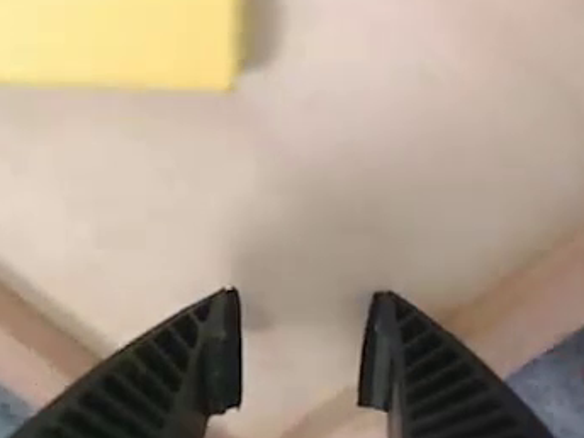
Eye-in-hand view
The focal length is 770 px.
the spot at pixel column 90, row 34 z distance from camera: 10.2 cm
range the spot at pixel column 270, row 99 to the spot at pixel column 90, row 34: 2.8 cm
range to the spot at pixel column 286, row 0: 10.7 cm
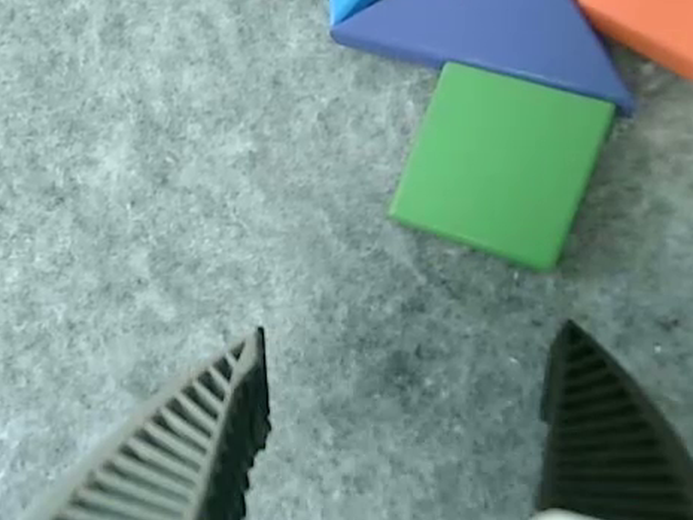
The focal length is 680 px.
the spot at pixel column 505, row 350 z distance from camera: 13.0 cm
range the spot at pixel column 195, row 239 to the spot at pixel column 520, row 489: 8.3 cm
range to the spot at pixel column 438, row 151: 12.6 cm
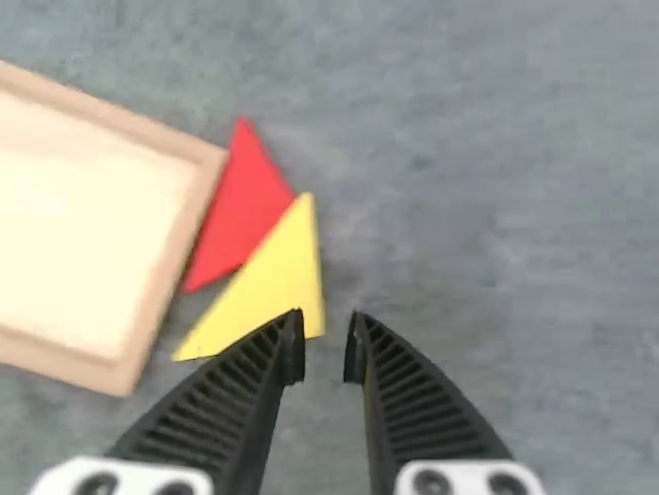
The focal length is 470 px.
the spot at pixel column 193, row 86 z distance from camera: 24.0 cm
range the spot at pixel column 169, row 27 to the spot at pixel column 34, row 425: 19.7 cm
range to the spot at pixel column 34, row 425: 19.2 cm
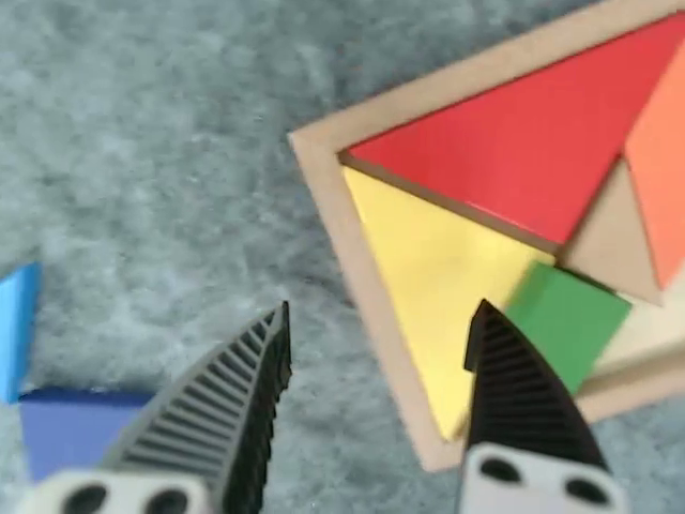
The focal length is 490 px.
the spot at pixel column 186, row 209 z distance from camera: 14.6 cm
range the spot at pixel column 186, row 209 to the spot at pixel column 428, row 198: 7.1 cm
range to the spot at pixel column 303, row 328: 14.9 cm
